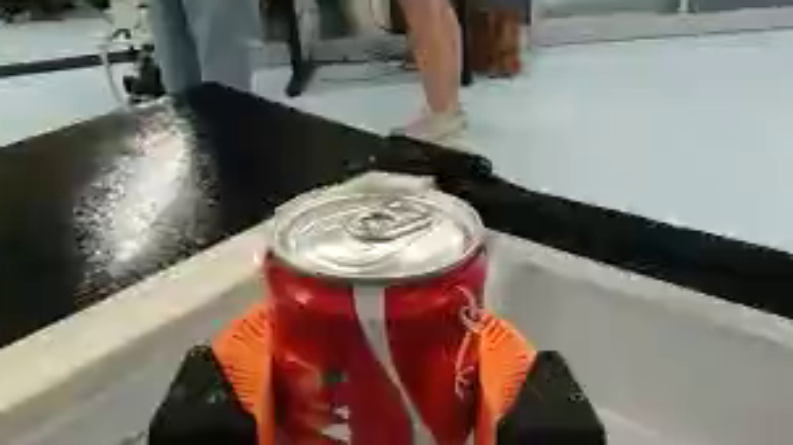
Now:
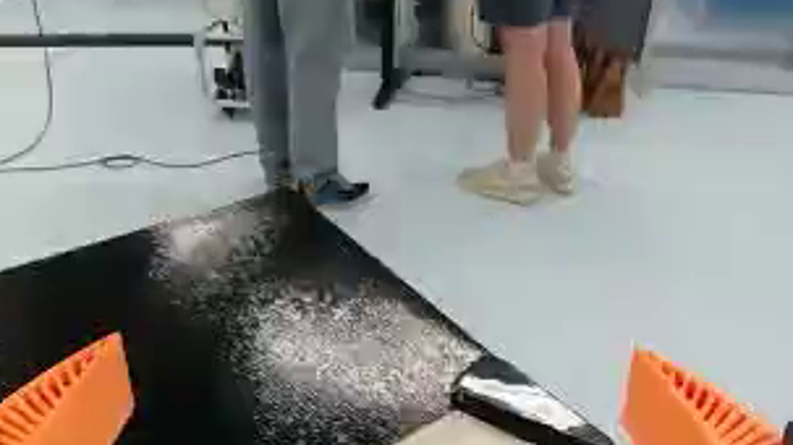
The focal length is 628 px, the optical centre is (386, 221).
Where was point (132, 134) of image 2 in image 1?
hidden
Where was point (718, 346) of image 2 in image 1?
hidden
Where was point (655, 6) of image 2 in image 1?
out of view
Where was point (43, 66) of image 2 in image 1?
out of view
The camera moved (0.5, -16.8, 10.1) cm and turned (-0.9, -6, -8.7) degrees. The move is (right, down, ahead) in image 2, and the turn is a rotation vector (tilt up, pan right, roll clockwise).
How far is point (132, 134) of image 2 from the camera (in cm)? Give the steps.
In image 1: hidden, so can't triangulate
Depth ≈ 286.5 cm
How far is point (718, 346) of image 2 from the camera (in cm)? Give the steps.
In image 1: hidden, so can't triangulate
Depth ≈ 168.6 cm
